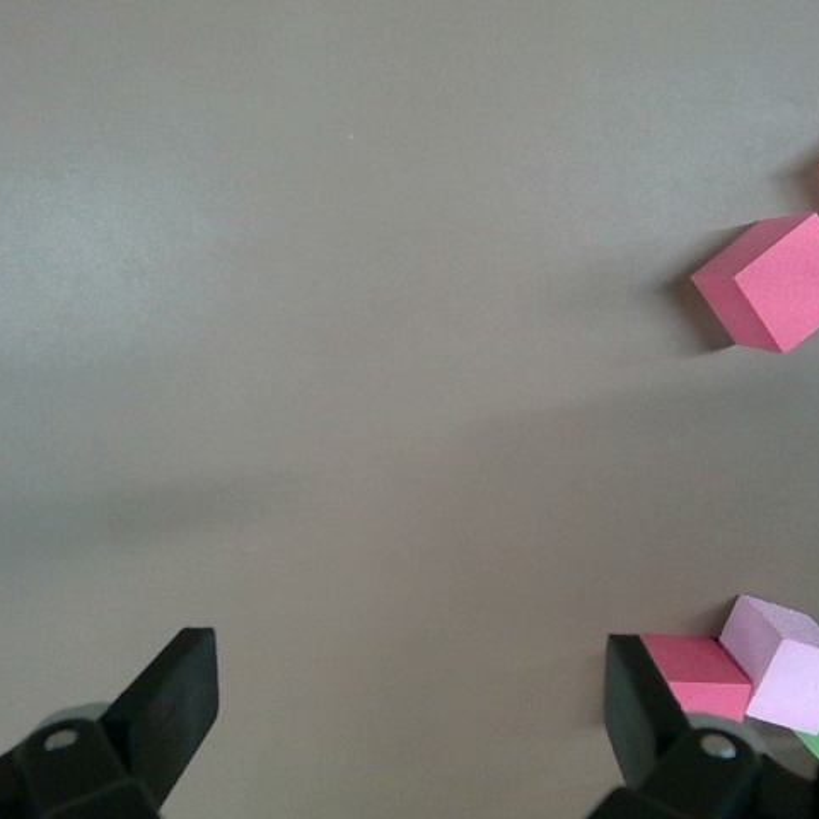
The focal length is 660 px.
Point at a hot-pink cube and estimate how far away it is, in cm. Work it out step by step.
Location: (778, 282)
Endpoints: (743, 234), (814, 332)
Size in pixels = √((814 − 743)² + (332 − 234)²) = 121 px
Physical size ≈ 7.8 cm
Depth = focal length × physical size ÷ size in pixels = 660 × 7.8 ÷ 121 = 42.5 cm
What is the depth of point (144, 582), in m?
0.46
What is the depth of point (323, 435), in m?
0.45
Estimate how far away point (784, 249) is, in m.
0.38
